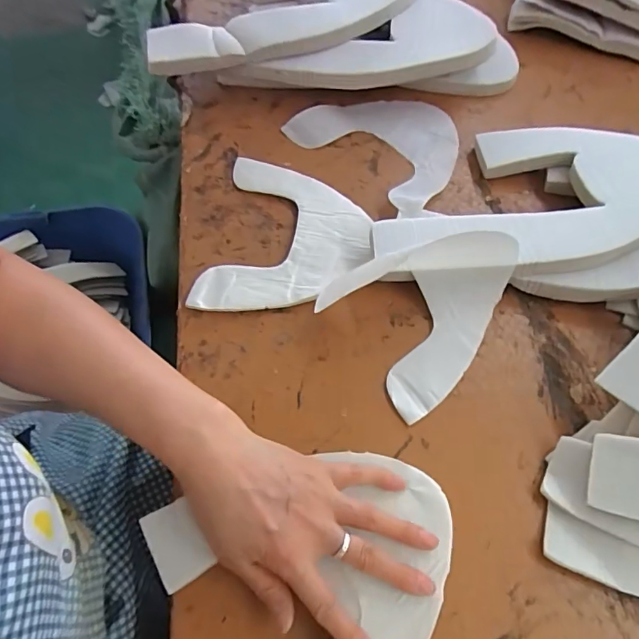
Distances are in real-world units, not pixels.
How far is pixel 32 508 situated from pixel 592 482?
37.2cm

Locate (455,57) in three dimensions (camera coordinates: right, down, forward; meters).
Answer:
(0.153, -0.294, 0.544)

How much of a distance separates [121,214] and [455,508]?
3.301ft

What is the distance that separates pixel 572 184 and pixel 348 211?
246mm

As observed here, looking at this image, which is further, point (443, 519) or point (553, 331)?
point (553, 331)

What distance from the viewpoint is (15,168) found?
1.384 meters

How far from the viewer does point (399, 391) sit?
41.6 centimetres

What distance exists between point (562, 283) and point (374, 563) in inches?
11.67

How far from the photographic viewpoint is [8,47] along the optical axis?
5.406 feet

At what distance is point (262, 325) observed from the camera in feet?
1.444

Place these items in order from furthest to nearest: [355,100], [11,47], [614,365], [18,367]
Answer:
[11,47]
[355,100]
[614,365]
[18,367]

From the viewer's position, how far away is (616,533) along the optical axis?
1.161 feet

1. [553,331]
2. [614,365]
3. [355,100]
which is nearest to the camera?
[614,365]

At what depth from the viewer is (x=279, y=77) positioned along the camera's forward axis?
553 mm

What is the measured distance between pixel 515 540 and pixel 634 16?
25.62 inches

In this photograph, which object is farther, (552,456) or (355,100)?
(355,100)

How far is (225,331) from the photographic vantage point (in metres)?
0.436

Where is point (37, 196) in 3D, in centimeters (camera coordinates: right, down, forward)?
(-78.8, -34.3, 135.0)

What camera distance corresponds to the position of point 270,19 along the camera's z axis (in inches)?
21.74

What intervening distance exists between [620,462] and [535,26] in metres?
0.582

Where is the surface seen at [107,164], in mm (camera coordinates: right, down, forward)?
(-598, -437, 1364)

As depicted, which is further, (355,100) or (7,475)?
(355,100)

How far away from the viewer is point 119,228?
44.51 inches
